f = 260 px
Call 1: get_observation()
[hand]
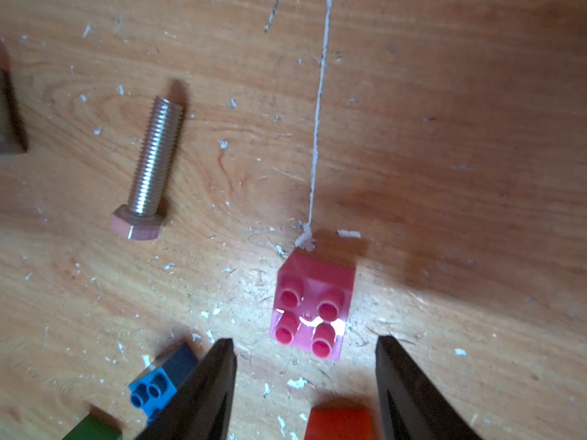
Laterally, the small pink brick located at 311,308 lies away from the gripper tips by 0.2 cm to the right.
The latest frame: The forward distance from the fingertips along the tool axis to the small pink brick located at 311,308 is 1.1 cm.
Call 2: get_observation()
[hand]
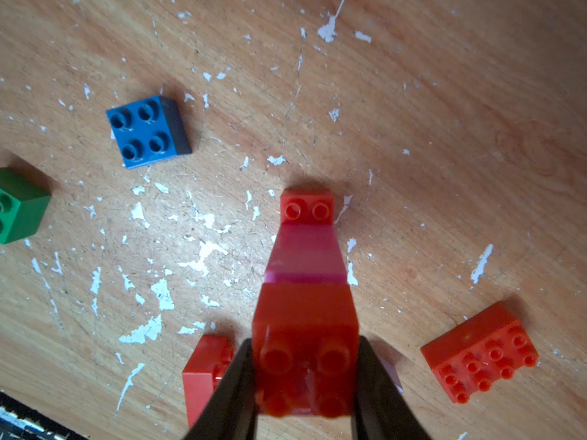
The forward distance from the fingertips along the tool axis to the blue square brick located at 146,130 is 8.3 cm.
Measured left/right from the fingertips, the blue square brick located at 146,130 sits 9.0 cm to the left.
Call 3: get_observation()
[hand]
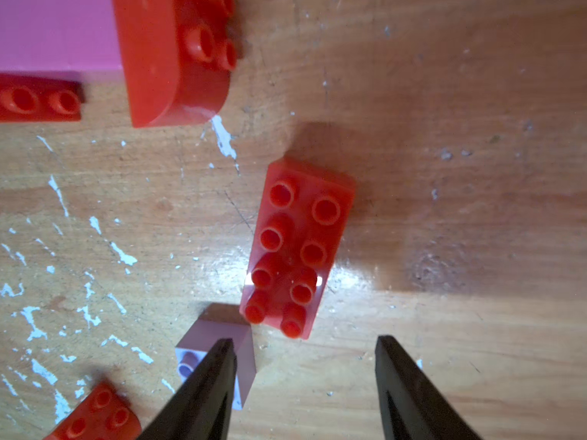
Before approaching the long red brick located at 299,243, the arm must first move 0.3 cm to the left and 3.4 cm up.
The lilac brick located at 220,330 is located 5.9 cm from the end effector's fingertips.
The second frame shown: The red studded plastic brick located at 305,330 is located 3.3 cm from the end effector's fingertips.
